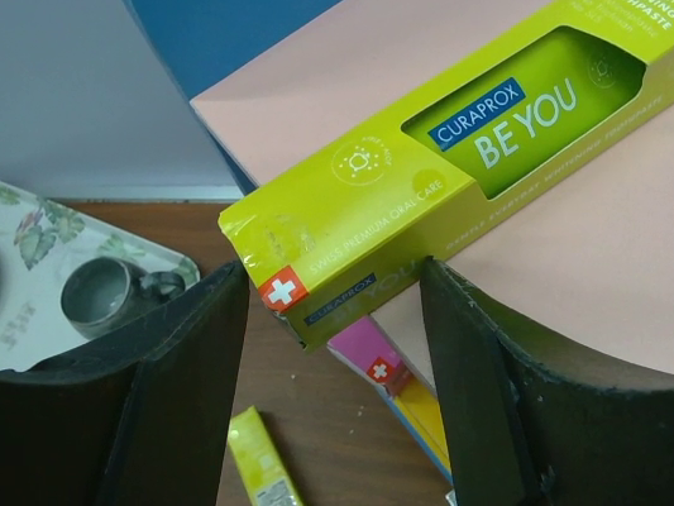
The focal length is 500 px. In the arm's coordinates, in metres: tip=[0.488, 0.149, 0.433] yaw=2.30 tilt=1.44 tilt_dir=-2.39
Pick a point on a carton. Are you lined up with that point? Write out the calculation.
Carton: at (338, 233)
Where the gripper would land if lowered straight down: (334, 269)
Error right in the image ≈ 0.005 m
Error up in the image ≈ 0.000 m
Image right, in the arm's axes = (cos(yaw), sin(yaw)) = (cos(2.30), sin(2.30)) = (-0.666, 0.746)
Image up, in the arm's axes = (-sin(yaw), cos(yaw)) = (-0.746, -0.666)
Move = error right · image right + error up · image up = 0.005 · (-0.666, 0.746) + 0.000 · (-0.746, -0.666) = (-0.003, 0.004) m
Target = tip + move = (0.488, 0.149) + (-0.003, 0.004) = (0.485, 0.153) m
Distance to move = √((-0.003)² + 0.004²) = 0.005 m
Lined up (within 0.02 m)? 0.005 < 0.02, so yes
